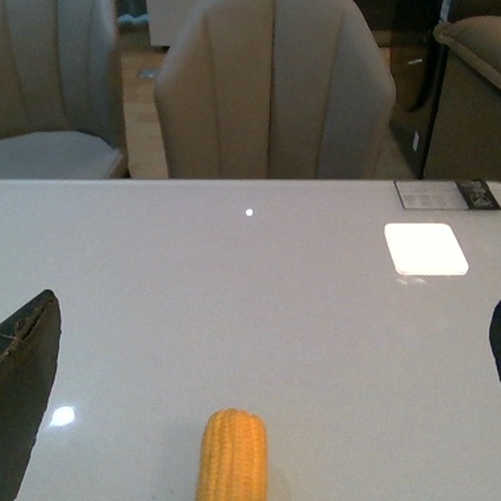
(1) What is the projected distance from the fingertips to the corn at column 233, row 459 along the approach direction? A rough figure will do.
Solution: About 15 centimetres, forward only.
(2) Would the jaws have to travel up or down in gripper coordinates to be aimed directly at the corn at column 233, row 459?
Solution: It's down in the gripper's frame.
